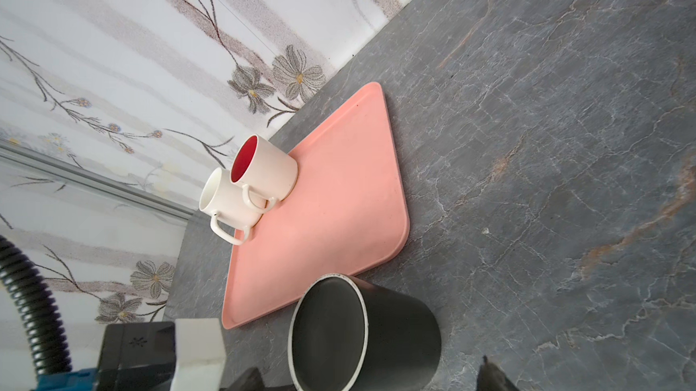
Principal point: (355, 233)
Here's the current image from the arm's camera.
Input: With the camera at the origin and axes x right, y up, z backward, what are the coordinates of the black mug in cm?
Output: [-0.2, -6.0, -16.5]
